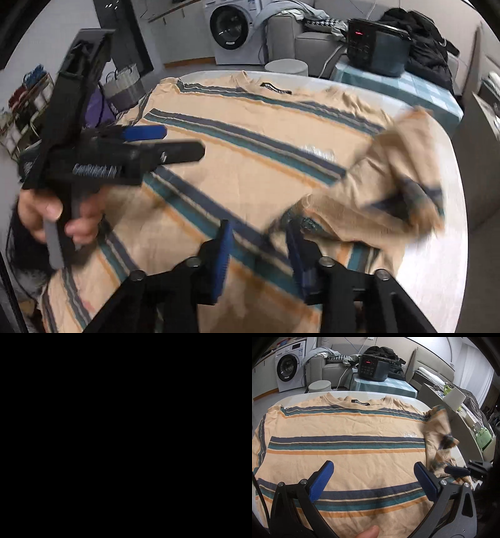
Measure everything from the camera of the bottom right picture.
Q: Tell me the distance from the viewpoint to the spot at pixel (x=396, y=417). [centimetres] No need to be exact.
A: 29 cm.
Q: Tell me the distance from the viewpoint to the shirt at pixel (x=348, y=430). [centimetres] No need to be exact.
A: 22 cm.
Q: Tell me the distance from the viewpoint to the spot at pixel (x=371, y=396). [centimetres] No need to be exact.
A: 34 cm.
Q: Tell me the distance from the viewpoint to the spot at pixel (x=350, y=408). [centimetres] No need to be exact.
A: 27 cm.
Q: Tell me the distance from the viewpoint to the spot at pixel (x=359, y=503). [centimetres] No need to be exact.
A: 12 cm.
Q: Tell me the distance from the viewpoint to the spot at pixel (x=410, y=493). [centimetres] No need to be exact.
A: 15 cm.
